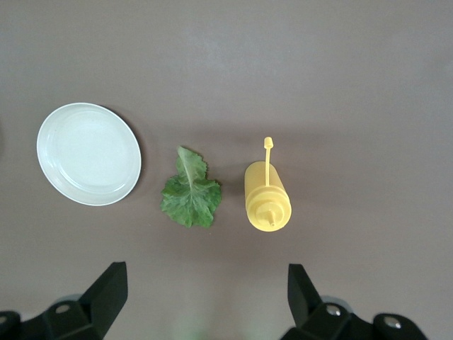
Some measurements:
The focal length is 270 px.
The lateral shift required before the jaws line up with the leaf at [191, 201] is 6 cm left.
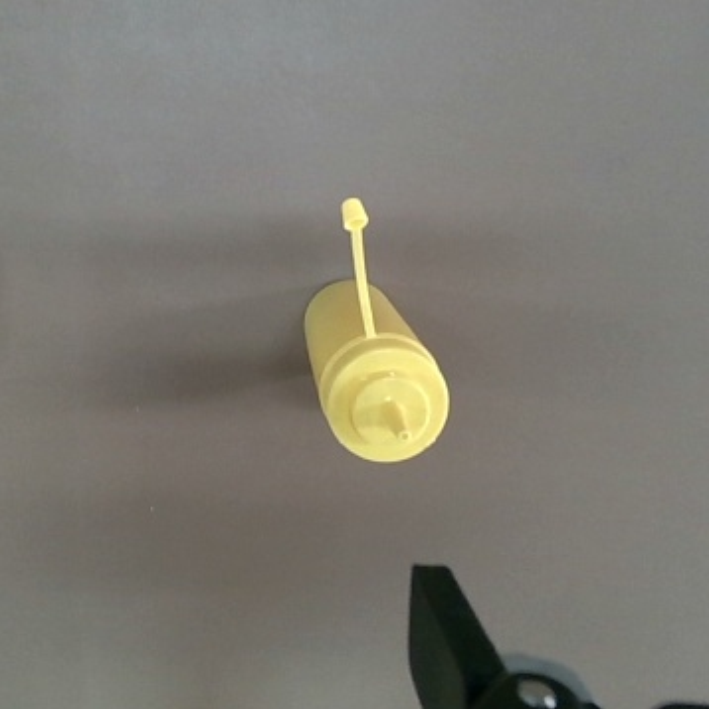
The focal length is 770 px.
The lateral shift required before the jaws line up with the yellow squeeze bottle at [381, 381] is 8 cm right.
